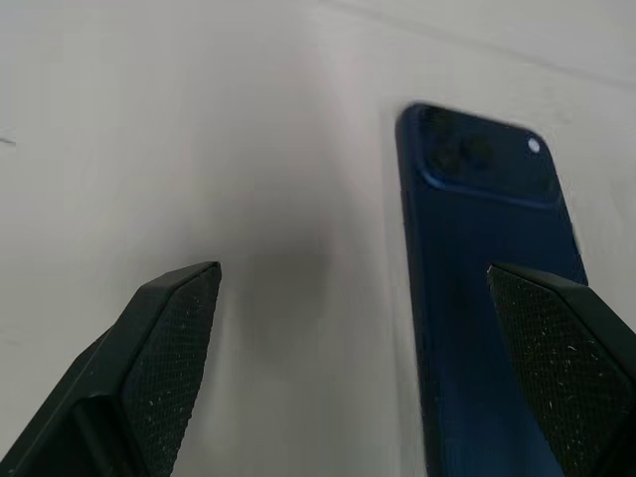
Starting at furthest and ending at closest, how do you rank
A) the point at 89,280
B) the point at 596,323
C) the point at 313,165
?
the point at 313,165
the point at 89,280
the point at 596,323

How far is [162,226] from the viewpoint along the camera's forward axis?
0.124 meters

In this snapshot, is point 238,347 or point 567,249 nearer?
point 238,347

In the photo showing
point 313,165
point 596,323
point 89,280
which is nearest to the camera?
point 596,323

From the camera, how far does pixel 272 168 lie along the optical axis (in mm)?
147

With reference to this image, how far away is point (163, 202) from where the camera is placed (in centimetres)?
12.7

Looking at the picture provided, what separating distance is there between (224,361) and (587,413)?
86mm

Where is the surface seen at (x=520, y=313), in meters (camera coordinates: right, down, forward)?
(0.045, 0.016, 0.087)

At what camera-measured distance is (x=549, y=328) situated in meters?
0.075

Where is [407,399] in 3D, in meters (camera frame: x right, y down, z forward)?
(0.029, 0.052, 0.127)

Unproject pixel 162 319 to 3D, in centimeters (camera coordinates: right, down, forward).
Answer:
(-2.7, 1.4, 6.8)

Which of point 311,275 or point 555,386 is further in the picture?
point 311,275

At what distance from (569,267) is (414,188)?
0.253 ft

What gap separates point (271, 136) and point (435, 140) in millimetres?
67

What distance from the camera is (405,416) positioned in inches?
4.87

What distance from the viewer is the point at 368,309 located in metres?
0.136

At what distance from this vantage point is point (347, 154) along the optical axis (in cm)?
16.3

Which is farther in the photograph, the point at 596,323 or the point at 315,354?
the point at 315,354

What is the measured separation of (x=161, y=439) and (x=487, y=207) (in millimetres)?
141

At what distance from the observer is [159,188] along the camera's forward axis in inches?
5.08

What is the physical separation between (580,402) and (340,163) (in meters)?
0.117

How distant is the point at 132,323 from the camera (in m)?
0.066

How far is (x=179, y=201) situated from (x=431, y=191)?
9.2 cm
